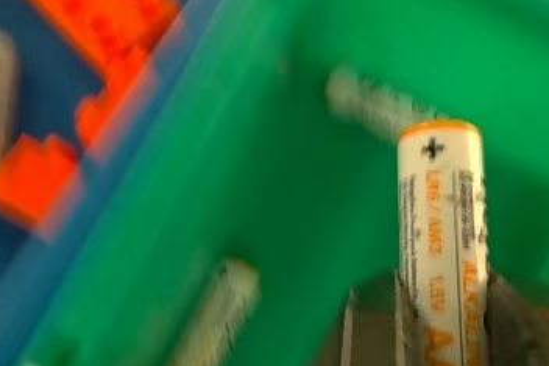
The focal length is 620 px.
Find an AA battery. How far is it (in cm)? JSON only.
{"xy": [442, 273], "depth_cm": 9.0}
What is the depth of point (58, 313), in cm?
10.4
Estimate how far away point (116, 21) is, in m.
0.18
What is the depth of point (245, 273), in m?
0.17
